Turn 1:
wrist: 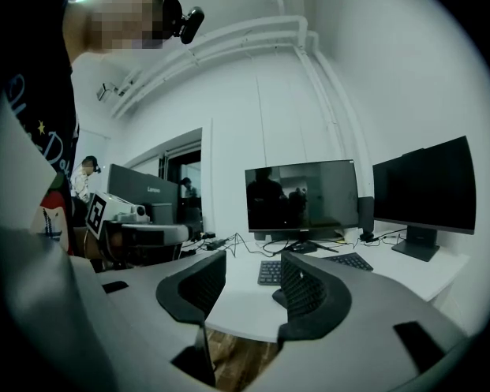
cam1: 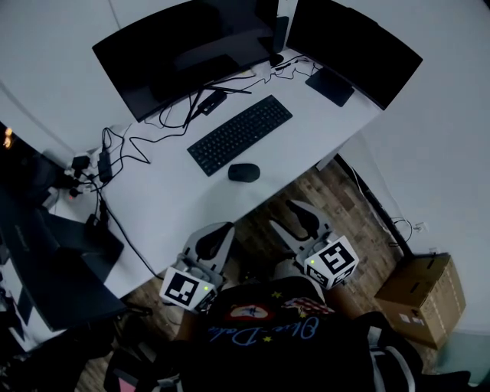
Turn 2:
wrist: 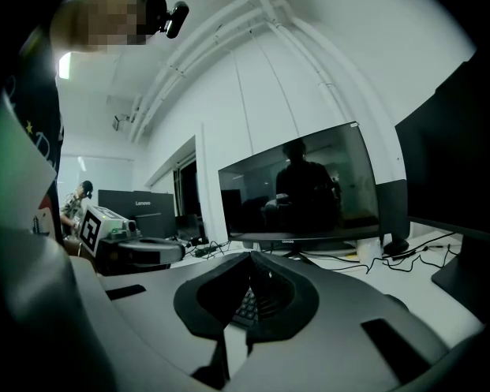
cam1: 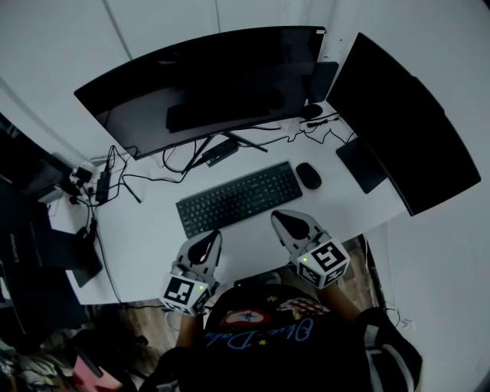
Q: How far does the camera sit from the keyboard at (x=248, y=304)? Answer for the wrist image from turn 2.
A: Approximately 24.1 cm.
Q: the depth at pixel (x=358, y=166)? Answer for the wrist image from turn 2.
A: Approximately 26.5 cm.
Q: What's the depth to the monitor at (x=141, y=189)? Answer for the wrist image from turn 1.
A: Approximately 44.0 cm.
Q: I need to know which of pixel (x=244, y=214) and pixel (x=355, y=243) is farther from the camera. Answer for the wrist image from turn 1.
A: Pixel (x=244, y=214).
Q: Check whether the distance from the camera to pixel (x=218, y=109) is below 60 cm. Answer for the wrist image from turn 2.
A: No.
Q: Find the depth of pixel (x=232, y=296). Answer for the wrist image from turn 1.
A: Approximately 29.6 cm.
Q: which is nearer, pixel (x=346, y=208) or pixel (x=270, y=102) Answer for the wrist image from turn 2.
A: Pixel (x=346, y=208).
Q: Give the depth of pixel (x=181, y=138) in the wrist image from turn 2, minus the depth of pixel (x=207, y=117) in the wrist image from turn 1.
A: 21.6 cm.
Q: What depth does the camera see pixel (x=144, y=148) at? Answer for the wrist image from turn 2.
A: Approximately 220.2 cm.
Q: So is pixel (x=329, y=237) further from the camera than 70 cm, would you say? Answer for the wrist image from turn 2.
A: No.
